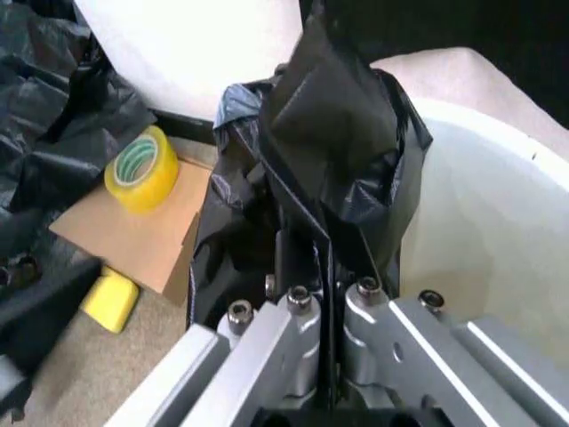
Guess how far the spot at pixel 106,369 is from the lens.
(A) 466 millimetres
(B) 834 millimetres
(A)
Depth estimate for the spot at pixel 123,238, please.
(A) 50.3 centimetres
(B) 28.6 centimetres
(A)
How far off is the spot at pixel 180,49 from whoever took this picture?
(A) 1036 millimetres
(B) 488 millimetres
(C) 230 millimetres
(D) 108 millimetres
(B)
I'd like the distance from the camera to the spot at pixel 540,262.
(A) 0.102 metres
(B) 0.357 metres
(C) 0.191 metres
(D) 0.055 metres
(C)
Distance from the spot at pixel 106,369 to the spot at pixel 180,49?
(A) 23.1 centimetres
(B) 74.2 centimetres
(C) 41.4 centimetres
(C)
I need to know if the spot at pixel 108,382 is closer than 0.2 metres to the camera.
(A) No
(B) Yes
(A)
